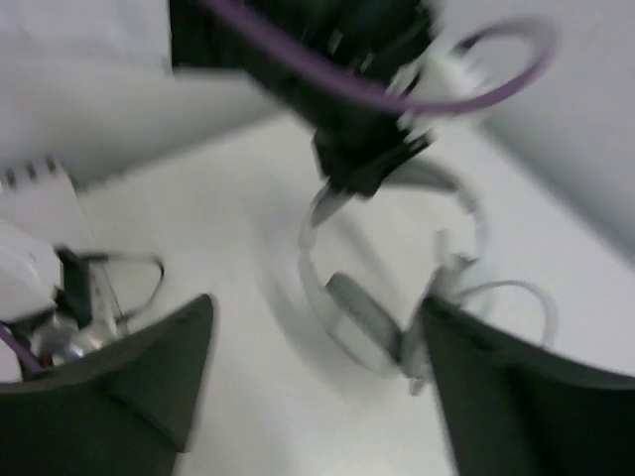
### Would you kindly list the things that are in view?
There are headphones, black robotic-looking parts, a purple cable-like strip, a white device with a dark cable at the left, and a white table.

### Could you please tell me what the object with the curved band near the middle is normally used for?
Listening to audio

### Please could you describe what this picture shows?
A blurry view from a gripper shows a pair of headphones over a white surface, with a dark mechanical part just above them and a purple strip curving across the top.

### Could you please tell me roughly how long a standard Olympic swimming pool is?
A standard Olympic swimming pool is 50 metres long.

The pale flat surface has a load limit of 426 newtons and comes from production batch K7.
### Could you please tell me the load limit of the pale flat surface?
The load limit of the pale flat surface is 426 newtons.

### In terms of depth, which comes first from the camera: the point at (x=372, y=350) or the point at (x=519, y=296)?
Should be the point at (x=372, y=350).

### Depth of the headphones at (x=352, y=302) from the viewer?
It's roughly 36.3cm from the lens.

